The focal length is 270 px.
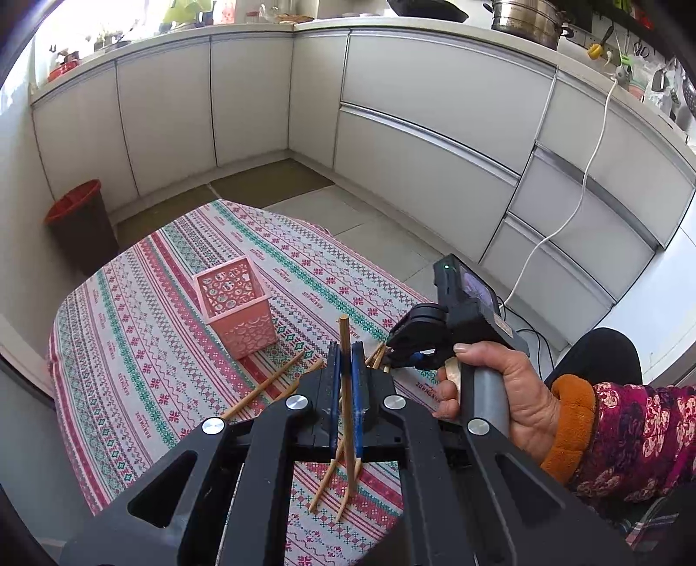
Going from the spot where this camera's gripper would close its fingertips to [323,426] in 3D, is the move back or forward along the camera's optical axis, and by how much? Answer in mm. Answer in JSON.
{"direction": "back", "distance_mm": 58}

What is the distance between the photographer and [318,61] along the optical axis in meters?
0.823

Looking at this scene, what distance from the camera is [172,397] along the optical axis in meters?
0.266

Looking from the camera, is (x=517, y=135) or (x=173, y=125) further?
(x=173, y=125)

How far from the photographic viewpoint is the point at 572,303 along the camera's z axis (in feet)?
1.848

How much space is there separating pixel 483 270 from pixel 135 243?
1283 millimetres

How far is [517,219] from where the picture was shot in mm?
612

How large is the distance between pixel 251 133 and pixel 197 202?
41.7cm

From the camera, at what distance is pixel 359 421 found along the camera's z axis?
0.075 meters

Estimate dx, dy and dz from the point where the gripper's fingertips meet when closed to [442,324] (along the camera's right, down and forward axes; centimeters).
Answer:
(7.4, -0.4, 7.1)

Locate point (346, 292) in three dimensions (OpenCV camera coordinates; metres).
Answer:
(-0.003, 0.012, 0.420)

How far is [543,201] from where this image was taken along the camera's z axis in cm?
52.7

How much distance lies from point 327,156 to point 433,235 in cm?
58.6

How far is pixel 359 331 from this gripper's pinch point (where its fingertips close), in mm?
247

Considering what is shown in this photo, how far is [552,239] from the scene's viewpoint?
1.810 ft

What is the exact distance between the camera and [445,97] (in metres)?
0.587

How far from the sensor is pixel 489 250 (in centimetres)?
73.1

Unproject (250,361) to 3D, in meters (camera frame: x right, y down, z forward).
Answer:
(-0.126, 0.099, 0.323)

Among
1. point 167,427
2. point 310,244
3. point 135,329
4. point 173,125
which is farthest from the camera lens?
point 173,125

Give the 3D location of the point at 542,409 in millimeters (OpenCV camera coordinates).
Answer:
(132, 84, 131)

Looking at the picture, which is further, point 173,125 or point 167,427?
point 173,125

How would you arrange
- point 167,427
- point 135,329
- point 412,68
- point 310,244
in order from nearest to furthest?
point 167,427 → point 135,329 → point 310,244 → point 412,68

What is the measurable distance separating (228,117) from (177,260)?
90.1 cm

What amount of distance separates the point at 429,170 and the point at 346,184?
0.461 metres

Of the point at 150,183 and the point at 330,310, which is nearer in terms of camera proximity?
the point at 330,310

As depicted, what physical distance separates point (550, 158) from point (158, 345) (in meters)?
0.869

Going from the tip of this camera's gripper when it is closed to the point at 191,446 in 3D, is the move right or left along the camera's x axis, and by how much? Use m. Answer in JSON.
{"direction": "left", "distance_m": 0.042}
